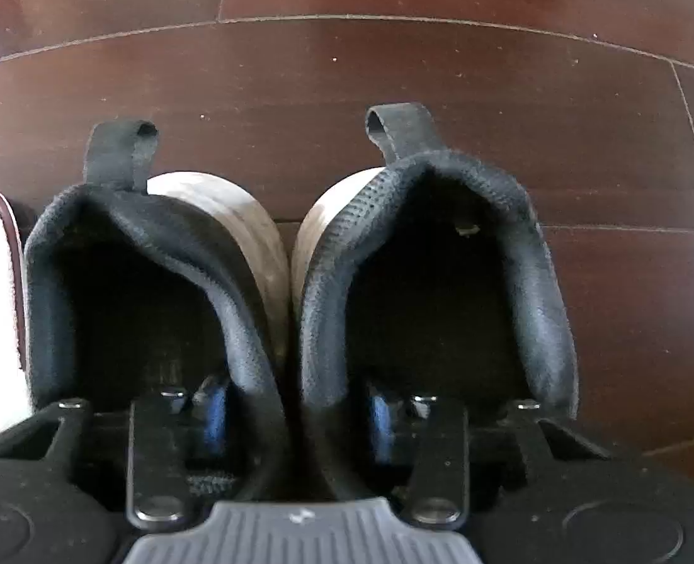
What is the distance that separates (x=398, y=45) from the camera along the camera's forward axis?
292mm

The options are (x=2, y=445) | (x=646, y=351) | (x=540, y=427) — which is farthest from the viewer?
(x=646, y=351)

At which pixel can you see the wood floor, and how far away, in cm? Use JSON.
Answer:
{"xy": [358, 63], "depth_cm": 28.9}

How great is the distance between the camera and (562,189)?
0.282 m

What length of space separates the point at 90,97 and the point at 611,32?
418 millimetres

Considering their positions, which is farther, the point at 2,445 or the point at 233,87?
the point at 233,87

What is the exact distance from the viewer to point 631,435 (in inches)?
10.31

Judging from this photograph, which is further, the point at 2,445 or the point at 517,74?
the point at 517,74

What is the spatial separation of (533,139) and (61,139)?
0.326m

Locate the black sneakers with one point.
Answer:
[302,296]

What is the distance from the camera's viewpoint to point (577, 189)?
282 mm

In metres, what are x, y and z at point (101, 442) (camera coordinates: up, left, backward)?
(-0.031, 0.046, -0.076)

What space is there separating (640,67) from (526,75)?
4.83 inches

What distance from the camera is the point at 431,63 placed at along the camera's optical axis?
0.956 ft

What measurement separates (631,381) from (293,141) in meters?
0.271

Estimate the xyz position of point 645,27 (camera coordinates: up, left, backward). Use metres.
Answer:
(0.224, -0.277, -0.311)

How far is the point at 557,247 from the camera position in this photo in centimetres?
27.6

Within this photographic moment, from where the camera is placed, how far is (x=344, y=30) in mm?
293

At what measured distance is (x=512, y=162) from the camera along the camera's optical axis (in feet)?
0.927
